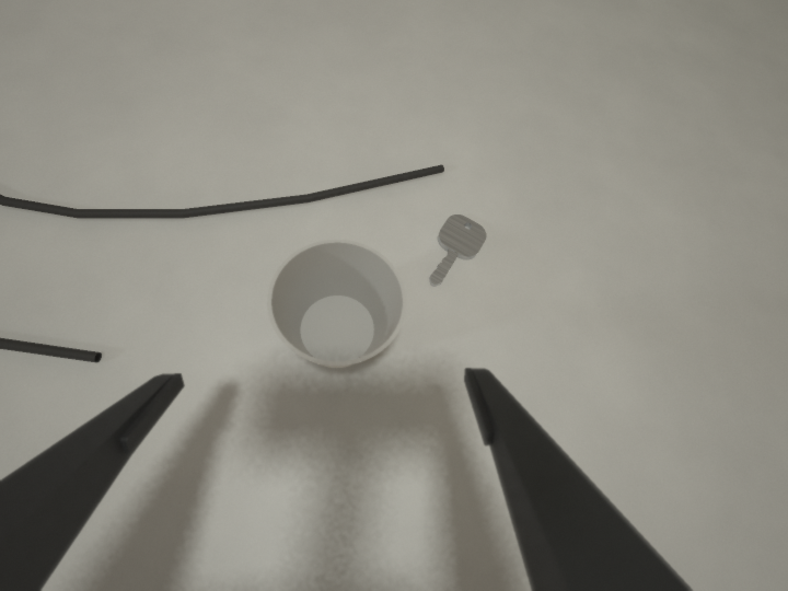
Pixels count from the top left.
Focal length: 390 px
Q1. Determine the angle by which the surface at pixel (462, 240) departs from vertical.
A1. 90°

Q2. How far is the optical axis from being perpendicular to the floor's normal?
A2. 64°

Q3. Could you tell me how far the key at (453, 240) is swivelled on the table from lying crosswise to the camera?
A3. 60°

